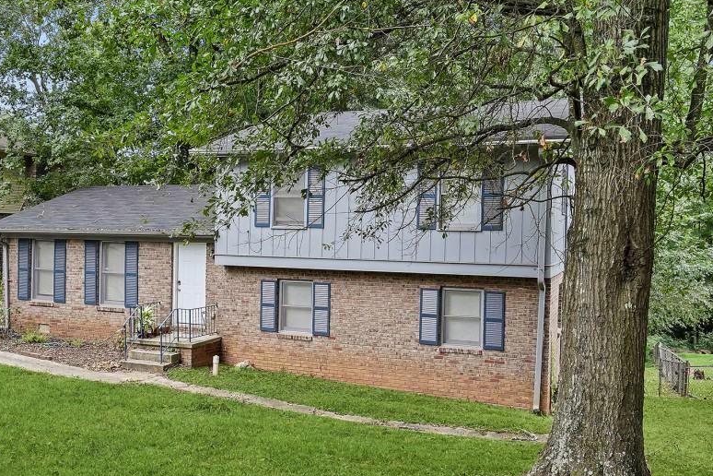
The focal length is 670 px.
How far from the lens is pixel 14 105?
813 inches

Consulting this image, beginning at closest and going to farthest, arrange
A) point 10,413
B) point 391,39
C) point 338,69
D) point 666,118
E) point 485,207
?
point 666,118
point 338,69
point 391,39
point 10,413
point 485,207

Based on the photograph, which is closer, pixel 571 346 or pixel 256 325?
pixel 571 346

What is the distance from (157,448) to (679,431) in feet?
28.7

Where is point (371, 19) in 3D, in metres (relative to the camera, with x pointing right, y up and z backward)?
(0.16, 2.38, -7.28)

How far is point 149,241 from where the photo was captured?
15670 mm

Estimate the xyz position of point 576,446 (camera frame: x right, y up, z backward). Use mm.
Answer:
(2083, -1973, -6634)

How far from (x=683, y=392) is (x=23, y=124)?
1928 centimetres

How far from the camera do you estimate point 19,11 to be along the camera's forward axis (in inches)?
1078

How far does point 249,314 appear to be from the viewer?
14.5 m

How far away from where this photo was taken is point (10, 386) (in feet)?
36.5

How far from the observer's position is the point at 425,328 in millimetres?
12967

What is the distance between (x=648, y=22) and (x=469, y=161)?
104 inches

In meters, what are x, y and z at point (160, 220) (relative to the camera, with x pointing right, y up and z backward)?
(-4.63, 0.40, -15.65)

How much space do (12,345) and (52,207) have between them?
4194mm

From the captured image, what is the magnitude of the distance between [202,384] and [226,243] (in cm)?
313

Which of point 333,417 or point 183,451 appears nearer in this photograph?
point 183,451

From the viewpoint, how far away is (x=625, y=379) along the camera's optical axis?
6.59 metres

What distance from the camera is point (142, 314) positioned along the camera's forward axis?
49.4 feet

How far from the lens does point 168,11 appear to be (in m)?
10.1

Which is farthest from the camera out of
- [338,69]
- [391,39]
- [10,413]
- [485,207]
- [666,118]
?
[485,207]

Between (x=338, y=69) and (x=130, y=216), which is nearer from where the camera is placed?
(x=338, y=69)

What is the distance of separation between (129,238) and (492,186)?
8732 millimetres
